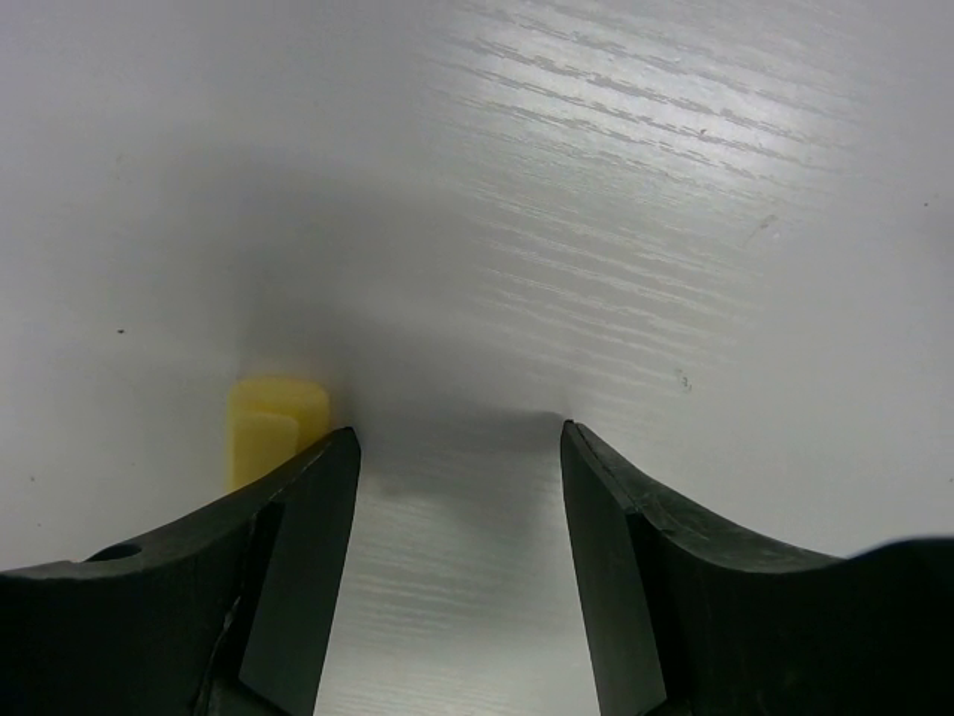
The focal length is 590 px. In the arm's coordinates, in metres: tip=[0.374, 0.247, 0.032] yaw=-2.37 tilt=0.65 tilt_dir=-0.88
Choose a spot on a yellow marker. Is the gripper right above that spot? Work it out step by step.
Yellow marker: at (279, 416)
Where the gripper would land: (459, 434)
Offset right in the picture ≈ -0.041 m
Offset up in the picture ≈ 0.009 m
Picture right, in the arm's axes = (cos(yaw), sin(yaw)) = (cos(-2.37), sin(-2.37)) = (-0.717, -0.697)
Picture up, in the arm's axes = (-sin(yaw), cos(yaw)) = (0.697, -0.717)
Move = offset right * picture right + offset up * picture up = -0.041 * (-0.717, -0.697) + 0.009 * (0.697, -0.717) = (0.036, 0.022) m
New position = tip + move = (0.374, 0.247) + (0.036, 0.022) = (0.410, 0.269) m
Distance to move = sqrt(0.036^2 + 0.022^2) = 0.042 m
Lined up (within 0.02 m)? 0.042 >= 0.02, so no
